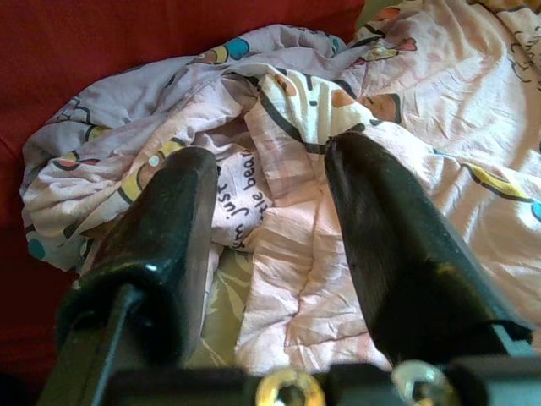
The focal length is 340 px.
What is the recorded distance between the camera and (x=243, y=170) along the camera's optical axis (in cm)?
35.1

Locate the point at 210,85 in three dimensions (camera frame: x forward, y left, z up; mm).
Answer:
(370, 64, 123)

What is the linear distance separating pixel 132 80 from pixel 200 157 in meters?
0.407

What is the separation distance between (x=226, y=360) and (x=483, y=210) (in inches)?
10.72

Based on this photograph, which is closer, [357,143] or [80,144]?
[357,143]

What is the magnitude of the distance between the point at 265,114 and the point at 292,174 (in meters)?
0.067

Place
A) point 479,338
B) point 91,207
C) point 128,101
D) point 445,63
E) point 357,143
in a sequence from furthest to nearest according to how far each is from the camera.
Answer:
point 445,63
point 128,101
point 91,207
point 357,143
point 479,338

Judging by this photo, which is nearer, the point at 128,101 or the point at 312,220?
the point at 312,220

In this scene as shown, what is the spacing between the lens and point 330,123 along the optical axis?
35.4cm

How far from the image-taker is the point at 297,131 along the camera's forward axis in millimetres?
353

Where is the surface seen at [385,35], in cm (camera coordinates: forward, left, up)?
(63.9, -22.2, 30.9)

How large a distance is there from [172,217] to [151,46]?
444 millimetres

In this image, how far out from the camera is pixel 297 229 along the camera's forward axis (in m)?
0.324

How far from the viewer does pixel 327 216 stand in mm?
321

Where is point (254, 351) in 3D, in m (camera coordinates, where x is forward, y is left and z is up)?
(0.293, 0.012, -0.132)

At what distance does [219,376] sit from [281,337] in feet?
0.876

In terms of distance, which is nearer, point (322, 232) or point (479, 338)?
point (479, 338)

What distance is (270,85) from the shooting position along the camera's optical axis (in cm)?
35.1

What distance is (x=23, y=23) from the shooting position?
1.038 ft

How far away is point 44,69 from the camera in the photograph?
365mm

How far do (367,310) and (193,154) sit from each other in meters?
0.056

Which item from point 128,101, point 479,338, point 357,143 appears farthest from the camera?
point 128,101

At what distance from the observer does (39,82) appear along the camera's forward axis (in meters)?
0.372
